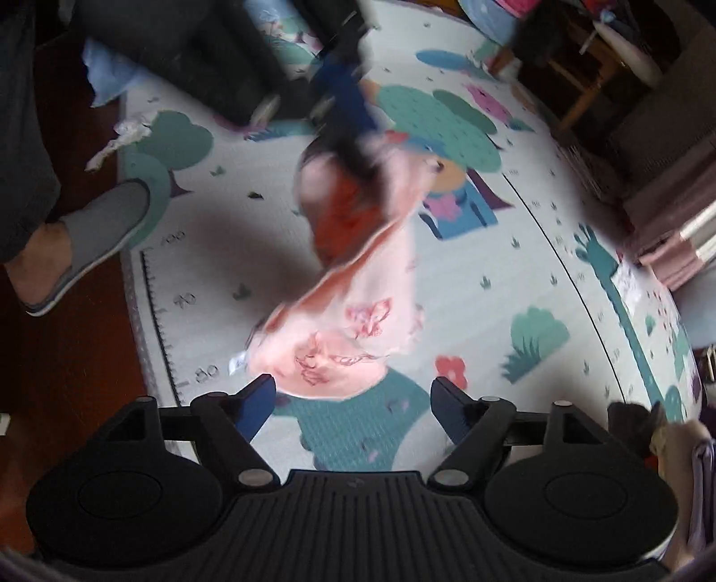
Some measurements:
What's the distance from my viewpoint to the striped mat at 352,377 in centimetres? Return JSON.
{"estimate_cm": null}
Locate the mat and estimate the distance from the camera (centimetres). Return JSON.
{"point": [470, 269], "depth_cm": 53.9}
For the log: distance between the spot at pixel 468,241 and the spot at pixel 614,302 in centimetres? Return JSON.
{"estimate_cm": 47.3}
